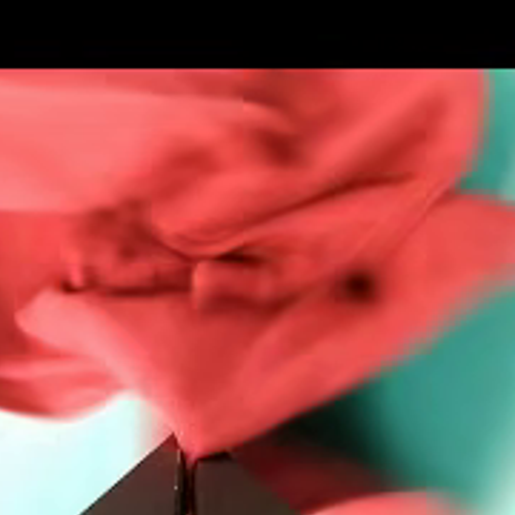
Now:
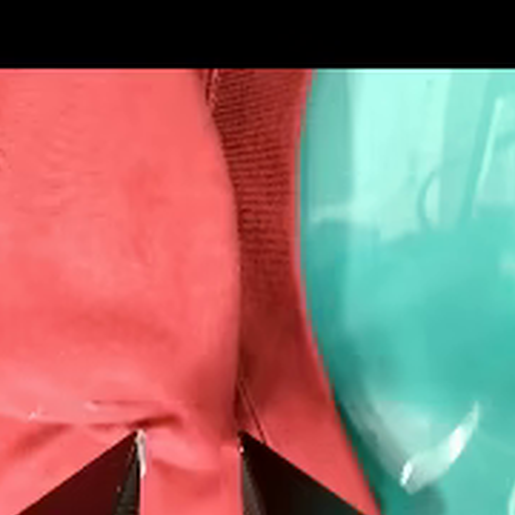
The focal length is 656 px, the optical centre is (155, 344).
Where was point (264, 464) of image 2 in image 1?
on the gripper
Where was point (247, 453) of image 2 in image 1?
on the gripper
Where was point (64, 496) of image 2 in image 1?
on the gripper
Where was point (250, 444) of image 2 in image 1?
on the gripper
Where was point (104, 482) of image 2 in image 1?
on the gripper
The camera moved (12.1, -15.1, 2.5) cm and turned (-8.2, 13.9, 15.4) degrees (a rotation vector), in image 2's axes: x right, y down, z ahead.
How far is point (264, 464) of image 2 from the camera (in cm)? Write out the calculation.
Same point in image 1: it moves with the camera, so can't triangulate
Estimated depth ≈ 14.0 cm
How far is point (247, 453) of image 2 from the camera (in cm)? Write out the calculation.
Same point in image 1: it moves with the camera, so can't triangulate
Estimated depth ≈ 14.8 cm
